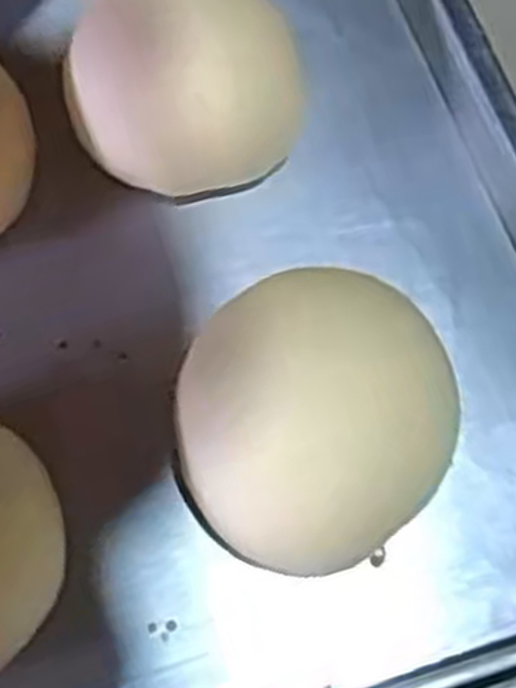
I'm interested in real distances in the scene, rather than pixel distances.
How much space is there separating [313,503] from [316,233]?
0.383ft

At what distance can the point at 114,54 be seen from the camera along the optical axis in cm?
39.5

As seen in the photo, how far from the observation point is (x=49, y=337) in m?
0.414

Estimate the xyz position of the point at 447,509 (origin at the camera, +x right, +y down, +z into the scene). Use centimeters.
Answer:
(6.5, 5.7, 39.2)

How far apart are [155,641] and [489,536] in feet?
0.391

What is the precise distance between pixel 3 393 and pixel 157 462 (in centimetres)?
6.5

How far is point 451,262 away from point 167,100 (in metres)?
0.125

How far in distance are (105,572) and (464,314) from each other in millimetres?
160

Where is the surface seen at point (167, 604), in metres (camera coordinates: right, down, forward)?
(-0.031, 0.087, 0.380)

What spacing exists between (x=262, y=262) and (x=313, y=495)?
0.106 metres

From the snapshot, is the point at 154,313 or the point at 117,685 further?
the point at 154,313

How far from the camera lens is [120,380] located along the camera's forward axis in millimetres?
407

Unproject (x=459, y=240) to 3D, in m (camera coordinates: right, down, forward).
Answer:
(0.078, -0.040, 0.422)

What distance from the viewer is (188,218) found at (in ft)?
1.397

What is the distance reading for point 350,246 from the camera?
1.387 ft

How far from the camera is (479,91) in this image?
0.411m

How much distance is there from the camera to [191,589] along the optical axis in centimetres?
38.1

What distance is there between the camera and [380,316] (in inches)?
14.72

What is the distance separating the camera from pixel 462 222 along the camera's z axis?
0.424m
